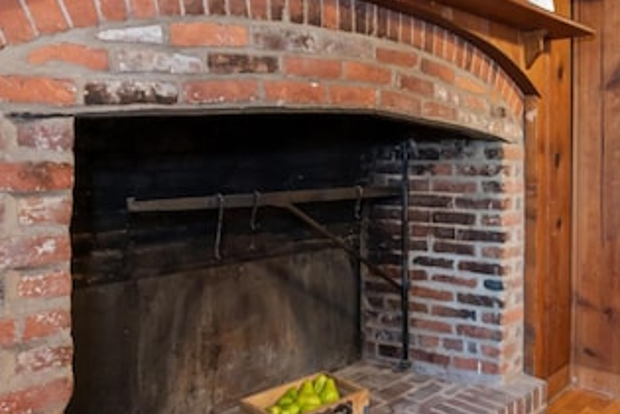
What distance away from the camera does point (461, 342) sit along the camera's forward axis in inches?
95.5

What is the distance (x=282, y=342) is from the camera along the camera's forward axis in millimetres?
2276

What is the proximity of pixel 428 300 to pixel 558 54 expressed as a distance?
121 cm

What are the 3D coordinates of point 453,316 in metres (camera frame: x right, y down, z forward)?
(0.60, 0.45, 2.45)

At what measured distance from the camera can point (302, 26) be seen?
4.78 ft

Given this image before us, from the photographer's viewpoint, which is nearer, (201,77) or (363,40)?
(201,77)

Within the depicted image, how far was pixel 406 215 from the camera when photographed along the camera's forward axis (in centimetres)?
253

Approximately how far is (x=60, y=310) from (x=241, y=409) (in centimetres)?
85

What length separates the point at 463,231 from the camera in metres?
2.38

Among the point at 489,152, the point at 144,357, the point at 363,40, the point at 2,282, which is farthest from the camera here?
the point at 489,152

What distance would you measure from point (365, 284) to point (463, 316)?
45 cm

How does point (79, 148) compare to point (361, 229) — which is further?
point (361, 229)

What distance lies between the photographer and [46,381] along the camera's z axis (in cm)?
118

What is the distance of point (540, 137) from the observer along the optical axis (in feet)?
7.89

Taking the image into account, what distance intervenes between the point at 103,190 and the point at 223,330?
2.09 feet

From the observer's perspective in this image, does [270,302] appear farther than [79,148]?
Yes

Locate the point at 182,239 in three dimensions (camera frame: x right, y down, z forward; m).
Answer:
(-0.40, 0.10, 1.95)

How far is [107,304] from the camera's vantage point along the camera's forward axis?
1796 mm

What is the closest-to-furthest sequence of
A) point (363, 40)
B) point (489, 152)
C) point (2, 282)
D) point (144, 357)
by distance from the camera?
point (2, 282), point (363, 40), point (144, 357), point (489, 152)

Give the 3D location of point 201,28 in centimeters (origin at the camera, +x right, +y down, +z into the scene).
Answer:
(-23, -39, 128)

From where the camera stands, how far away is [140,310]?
6.14 ft

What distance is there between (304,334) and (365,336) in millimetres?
392

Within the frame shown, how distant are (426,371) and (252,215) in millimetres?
1047
